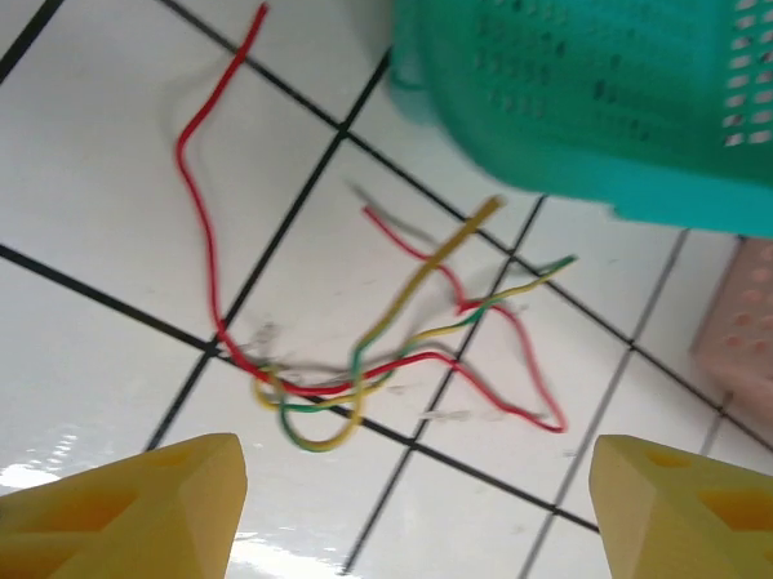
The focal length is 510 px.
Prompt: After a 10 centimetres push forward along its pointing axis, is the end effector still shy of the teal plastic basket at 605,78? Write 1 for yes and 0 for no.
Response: 1

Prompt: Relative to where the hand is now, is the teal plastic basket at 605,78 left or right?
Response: Right.

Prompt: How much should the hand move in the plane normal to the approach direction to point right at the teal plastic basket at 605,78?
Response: Right 9.7 centimetres / up 4.6 centimetres.

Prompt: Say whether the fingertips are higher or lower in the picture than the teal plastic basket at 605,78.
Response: Lower.

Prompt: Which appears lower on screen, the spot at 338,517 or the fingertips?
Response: The spot at 338,517.

